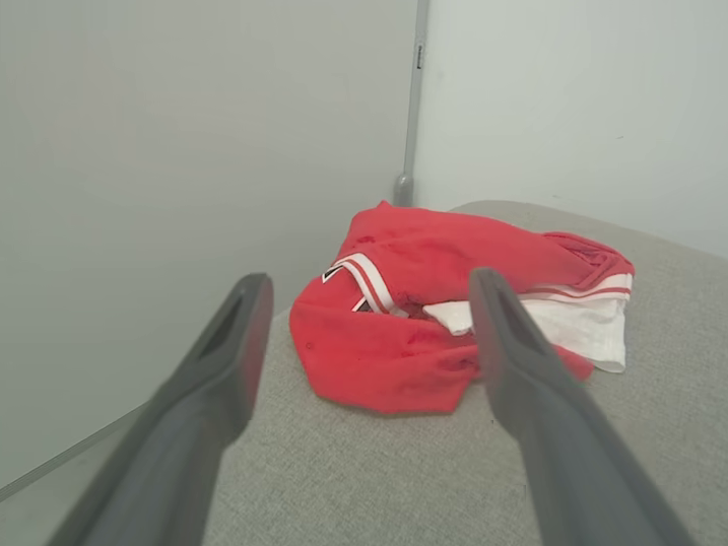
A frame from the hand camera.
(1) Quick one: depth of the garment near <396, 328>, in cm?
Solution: 30.8 cm
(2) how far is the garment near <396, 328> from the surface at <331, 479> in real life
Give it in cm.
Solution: 9.3 cm
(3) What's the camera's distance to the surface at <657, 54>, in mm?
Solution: 611 mm
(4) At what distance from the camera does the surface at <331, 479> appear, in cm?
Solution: 26.7 cm
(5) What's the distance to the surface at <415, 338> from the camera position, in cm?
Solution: 30.4 cm
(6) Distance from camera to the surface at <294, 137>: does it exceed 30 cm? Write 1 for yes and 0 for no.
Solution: 1
